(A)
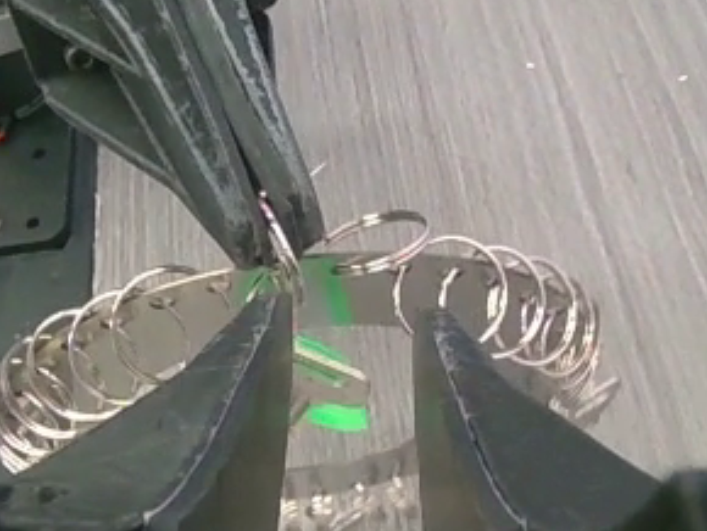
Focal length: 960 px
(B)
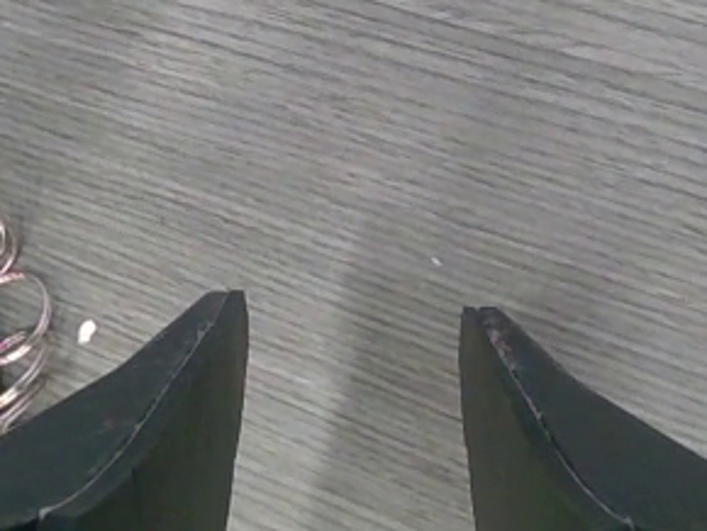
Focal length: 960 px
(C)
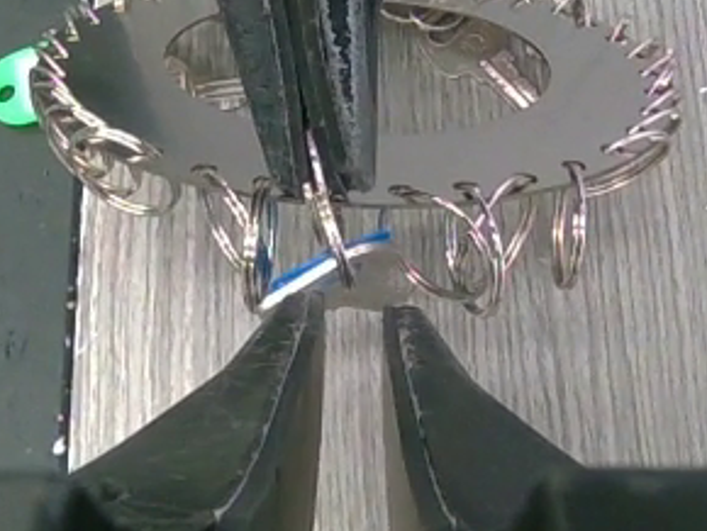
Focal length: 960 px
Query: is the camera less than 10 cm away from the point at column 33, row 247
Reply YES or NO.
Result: NO
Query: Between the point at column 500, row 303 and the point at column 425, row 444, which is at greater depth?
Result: Out of the point at column 500, row 303 and the point at column 425, row 444, the one further from the camera is the point at column 500, row 303.
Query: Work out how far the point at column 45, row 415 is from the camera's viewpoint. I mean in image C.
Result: The depth of the point at column 45, row 415 is 24.8 cm.
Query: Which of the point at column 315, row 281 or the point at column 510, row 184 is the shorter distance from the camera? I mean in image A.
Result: Of the point at column 315, row 281 and the point at column 510, row 184, the lower depth value goes to the point at column 315, row 281.
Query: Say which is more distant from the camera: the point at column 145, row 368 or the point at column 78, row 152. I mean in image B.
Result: Comparing the point at column 78, row 152 and the point at column 145, row 368, the more distant object is the point at column 78, row 152.
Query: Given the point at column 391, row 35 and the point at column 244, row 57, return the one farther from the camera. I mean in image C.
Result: Given the point at column 391, row 35 and the point at column 244, row 57, the farther one from the lens is the point at column 391, row 35.
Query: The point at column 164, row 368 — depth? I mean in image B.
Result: The range from the camera to the point at column 164, row 368 is 11.2 cm.
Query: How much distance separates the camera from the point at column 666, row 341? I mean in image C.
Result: Along the camera's viewing axis, the point at column 666, row 341 is 25.2 cm out.
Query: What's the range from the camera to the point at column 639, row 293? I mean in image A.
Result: Along the camera's viewing axis, the point at column 639, row 293 is 39.7 cm out.
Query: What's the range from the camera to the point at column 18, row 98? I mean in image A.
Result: Along the camera's viewing axis, the point at column 18, row 98 is 45.5 cm out.
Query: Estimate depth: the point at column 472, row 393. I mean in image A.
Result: The point at column 472, row 393 has a depth from the camera of 10.4 cm.
